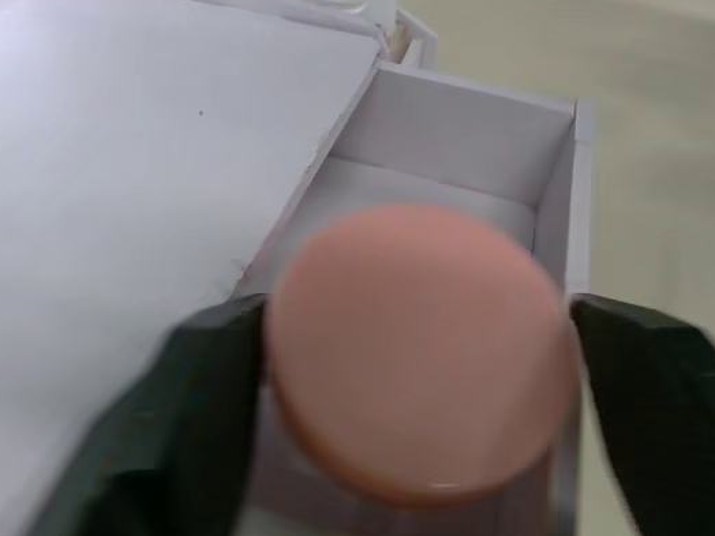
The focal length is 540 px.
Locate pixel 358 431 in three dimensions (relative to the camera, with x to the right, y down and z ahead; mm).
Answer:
(0, 24, 79)

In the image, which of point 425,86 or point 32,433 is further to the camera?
point 425,86

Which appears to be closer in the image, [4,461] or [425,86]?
[4,461]

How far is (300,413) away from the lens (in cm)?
8.1

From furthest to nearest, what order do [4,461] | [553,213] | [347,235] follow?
[553,213] > [347,235] > [4,461]

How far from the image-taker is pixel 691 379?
66mm

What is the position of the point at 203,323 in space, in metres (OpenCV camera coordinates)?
(-0.024, 0.009, 0.085)

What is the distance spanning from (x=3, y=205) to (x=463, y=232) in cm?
9.6

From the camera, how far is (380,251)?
0.323 ft

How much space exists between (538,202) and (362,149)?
63 mm

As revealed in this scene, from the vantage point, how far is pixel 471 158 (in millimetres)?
177

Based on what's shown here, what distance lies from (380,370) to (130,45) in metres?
0.129

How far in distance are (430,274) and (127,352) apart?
54 millimetres

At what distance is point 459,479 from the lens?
0.076 metres

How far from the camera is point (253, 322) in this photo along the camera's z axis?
0.091 metres

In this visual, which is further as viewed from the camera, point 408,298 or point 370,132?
point 370,132

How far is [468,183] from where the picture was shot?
18.4cm

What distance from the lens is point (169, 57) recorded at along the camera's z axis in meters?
0.154

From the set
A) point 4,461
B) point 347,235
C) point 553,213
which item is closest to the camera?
point 4,461

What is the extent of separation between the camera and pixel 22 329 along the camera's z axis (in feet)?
0.308

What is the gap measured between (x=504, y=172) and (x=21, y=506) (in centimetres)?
15.5

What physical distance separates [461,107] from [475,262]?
84mm

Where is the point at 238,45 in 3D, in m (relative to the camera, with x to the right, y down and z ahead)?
(-0.035, -0.066, 0.160)
